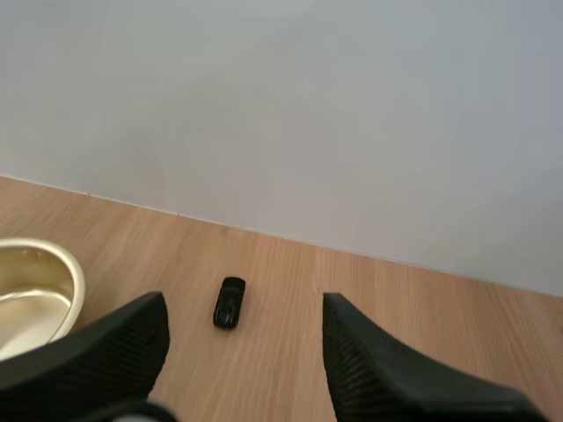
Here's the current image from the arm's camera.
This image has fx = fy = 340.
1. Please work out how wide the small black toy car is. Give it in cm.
The span of the small black toy car from edge to edge is 2.6 centimetres.
